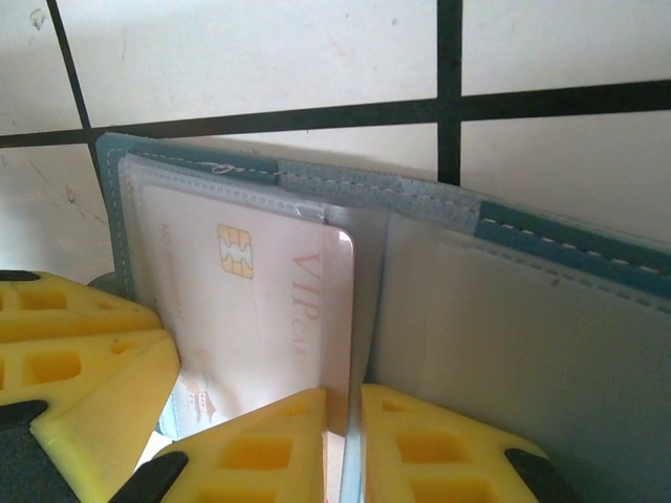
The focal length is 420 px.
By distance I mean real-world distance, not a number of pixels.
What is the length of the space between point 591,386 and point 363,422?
40 millimetres

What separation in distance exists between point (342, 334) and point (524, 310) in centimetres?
3.4

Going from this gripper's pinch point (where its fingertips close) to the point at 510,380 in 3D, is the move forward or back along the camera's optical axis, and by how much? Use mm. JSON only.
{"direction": "back", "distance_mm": 20}

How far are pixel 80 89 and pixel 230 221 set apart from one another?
6.4 cm

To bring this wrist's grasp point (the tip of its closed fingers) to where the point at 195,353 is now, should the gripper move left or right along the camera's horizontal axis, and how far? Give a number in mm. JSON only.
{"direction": "left", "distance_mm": 39}

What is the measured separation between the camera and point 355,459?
0.306 feet

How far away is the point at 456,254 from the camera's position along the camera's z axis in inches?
2.78

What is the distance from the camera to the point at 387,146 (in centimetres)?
7.6

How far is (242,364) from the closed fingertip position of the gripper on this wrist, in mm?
27

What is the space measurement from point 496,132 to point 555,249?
0.068ft

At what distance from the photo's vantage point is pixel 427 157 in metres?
0.073

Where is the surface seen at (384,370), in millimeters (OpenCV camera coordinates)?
(10, 24, 86)

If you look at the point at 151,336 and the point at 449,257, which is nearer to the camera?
the point at 449,257

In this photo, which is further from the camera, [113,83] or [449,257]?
[113,83]

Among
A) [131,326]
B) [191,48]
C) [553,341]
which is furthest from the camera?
[131,326]

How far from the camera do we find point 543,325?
0.220 ft

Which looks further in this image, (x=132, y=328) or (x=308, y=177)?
(x=132, y=328)

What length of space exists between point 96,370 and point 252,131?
0.202 ft

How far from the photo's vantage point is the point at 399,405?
79 mm

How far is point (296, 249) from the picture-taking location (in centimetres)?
8.0

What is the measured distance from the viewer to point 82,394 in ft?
0.270

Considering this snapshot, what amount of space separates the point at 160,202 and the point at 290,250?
38 mm

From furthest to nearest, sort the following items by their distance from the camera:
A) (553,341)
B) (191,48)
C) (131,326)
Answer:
1. (131,326)
2. (191,48)
3. (553,341)

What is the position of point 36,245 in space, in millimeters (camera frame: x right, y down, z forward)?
(-110, -4, 151)

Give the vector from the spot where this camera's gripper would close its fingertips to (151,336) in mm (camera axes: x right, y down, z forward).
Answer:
(-49, -14, 12)

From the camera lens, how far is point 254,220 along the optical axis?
84 millimetres

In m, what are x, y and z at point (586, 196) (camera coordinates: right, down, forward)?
(0.039, -0.009, 0.063)
